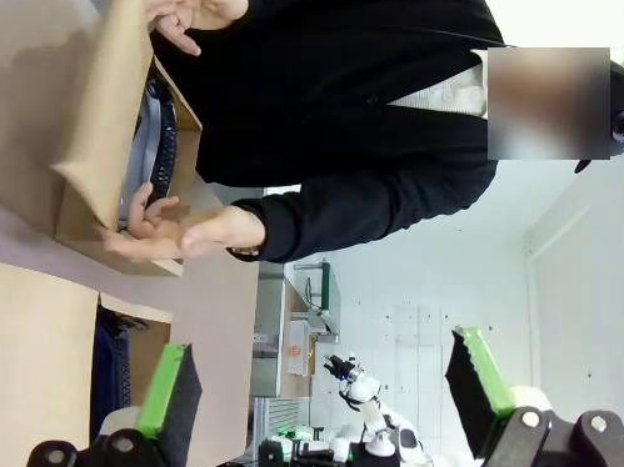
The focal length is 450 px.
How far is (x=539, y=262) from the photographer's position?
3.464m

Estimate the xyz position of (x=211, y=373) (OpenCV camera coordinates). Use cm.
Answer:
(-21.2, 30.1, 92.1)

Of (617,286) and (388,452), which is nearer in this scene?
(388,452)

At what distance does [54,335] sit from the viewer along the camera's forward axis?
339 millimetres

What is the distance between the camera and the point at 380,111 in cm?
71.3

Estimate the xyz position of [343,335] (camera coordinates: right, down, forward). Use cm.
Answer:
(26.8, 86.7, 379.1)

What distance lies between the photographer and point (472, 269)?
377.2 centimetres

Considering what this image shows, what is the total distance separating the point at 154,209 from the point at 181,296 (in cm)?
31.8

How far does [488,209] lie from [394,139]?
10.515 ft

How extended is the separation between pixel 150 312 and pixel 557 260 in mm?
3355

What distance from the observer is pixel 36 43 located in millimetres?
403

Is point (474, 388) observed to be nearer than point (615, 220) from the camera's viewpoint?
Yes

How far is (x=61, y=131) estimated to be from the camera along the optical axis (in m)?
0.462

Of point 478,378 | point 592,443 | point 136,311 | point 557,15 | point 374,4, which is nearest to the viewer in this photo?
point 592,443

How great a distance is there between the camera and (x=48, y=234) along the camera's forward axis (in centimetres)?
44.4

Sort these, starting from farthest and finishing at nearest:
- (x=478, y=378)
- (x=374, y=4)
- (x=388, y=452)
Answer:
(x=374, y=4) > (x=388, y=452) > (x=478, y=378)

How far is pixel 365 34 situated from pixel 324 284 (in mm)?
1807

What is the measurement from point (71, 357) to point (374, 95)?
57.7 centimetres

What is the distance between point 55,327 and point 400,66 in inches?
23.91

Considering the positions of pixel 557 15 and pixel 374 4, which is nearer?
pixel 374 4

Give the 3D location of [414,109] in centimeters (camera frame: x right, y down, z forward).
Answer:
(16.7, -20.2, 70.7)

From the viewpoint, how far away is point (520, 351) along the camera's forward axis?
3413 millimetres

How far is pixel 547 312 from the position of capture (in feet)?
10.542
